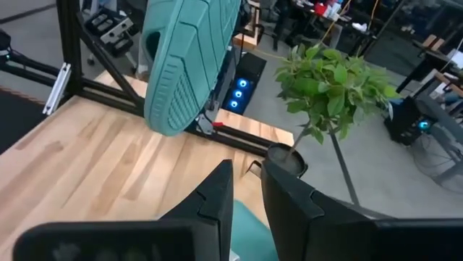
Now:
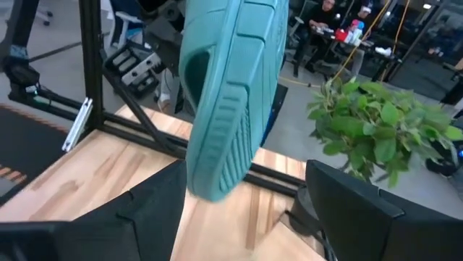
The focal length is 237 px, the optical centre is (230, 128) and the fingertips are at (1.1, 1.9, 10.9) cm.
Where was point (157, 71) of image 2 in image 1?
[131, 33]
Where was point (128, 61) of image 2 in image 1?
[105, 23]
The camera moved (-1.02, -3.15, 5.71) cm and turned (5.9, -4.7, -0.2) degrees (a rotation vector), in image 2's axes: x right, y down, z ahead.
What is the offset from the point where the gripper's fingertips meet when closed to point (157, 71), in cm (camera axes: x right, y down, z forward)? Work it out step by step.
Same point in image 1: (131, 33)
Lens distortion: small, but the shift is too small to rely on once the turn is undone
Depth ≈ 27.1 cm
Right of the camera = (x − centre x) × depth ÷ focal length = (157 − 230) × 27.1 ÷ 237 = -8.3 cm
Down from the camera = (y − centre y) × depth ÷ focal length = (71 − 128) × 27.1 ÷ 237 = -6.5 cm
From the fingertips = (right, down, depth) − fingertips = (-8.3, -6.5, 27.1) − (1.1, 1.9, 10.9) = (-9.4, -8.4, 16.2) cm
If I closed now, would that point be between the fingertips? no
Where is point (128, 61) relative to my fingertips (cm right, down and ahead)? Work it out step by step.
Same point in image 1: (105, 23)
Lens distortion: small, but the shift is too small to rely on once the turn is undone
Depth ≈ 25.7 cm
Right of the camera = (x − centre x) × depth ÷ focal length = (128 − 230) × 25.7 ÷ 237 = -11.1 cm
Down from the camera = (y − centre y) × depth ÷ focal length = (61 − 128) × 25.7 ÷ 237 = -7.3 cm
From the fingertips = (right, down, depth) − fingertips = (-11.1, -7.3, 25.7) − (1.1, 1.9, 10.9) = (-12.2, -9.2, 14.8) cm
If I closed now, would that point be between the fingertips? no
